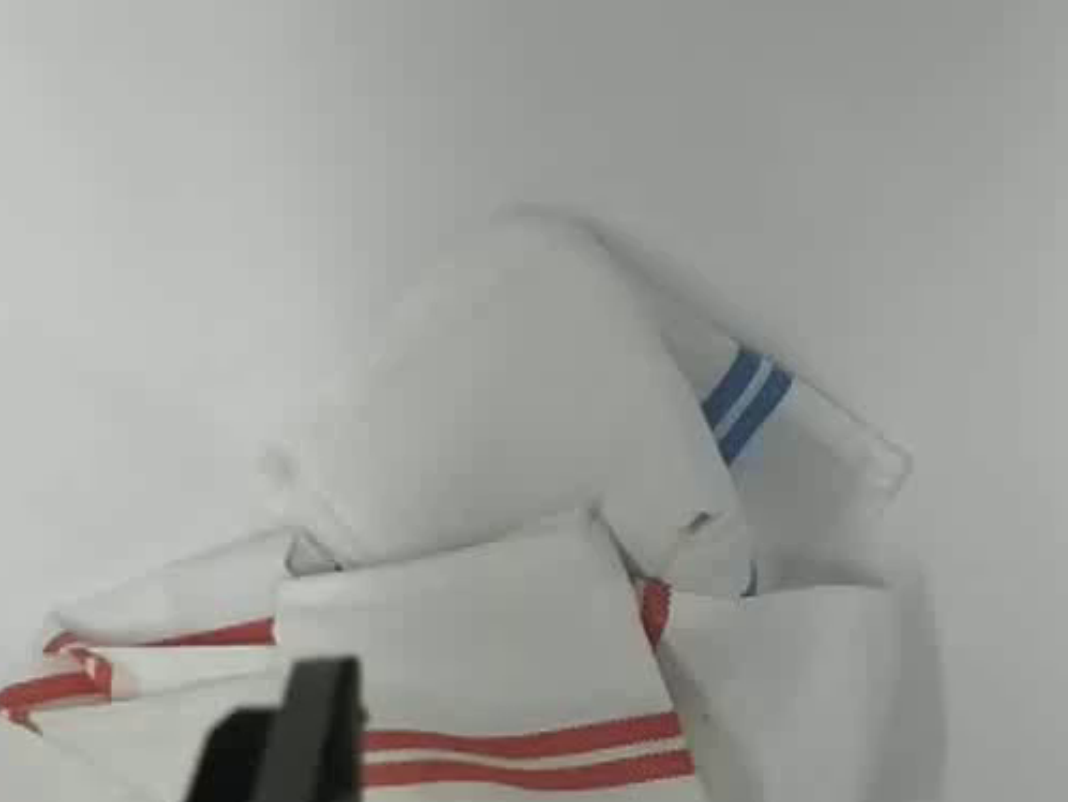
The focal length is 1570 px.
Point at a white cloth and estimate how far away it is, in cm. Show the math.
Location: (513, 417)
Opposite edges: (506, 532), (530, 213)
Apparent size = sqrt((530 - 506)^2 + (532 - 213)^2) = 320 px
Physical size ≈ 11.4 cm
Depth = focal length * physical size / apparent size = 1570 * 11.4 / 320 = 55.9 cm
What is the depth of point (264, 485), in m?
0.61
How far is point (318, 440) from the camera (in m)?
0.59
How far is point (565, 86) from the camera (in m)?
0.56
